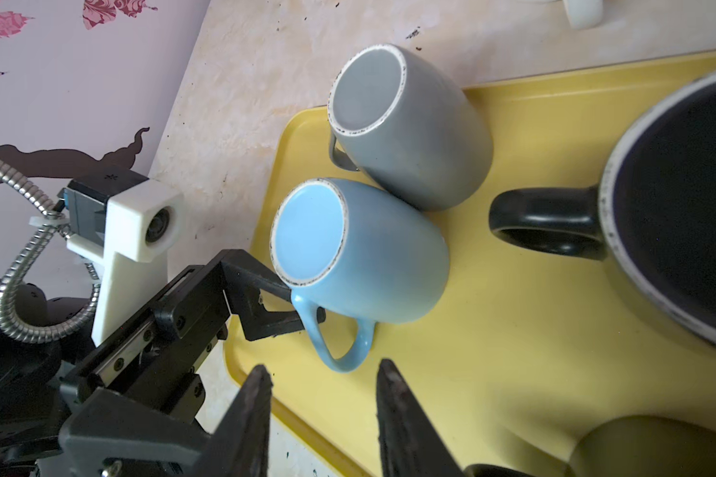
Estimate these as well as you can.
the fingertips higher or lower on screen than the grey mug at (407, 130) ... lower
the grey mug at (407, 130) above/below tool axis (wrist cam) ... 0.04 m up
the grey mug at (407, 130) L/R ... right
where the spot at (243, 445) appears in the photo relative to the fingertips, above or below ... below
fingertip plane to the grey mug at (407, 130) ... 0.11 m
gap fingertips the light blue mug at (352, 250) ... 0.08 m
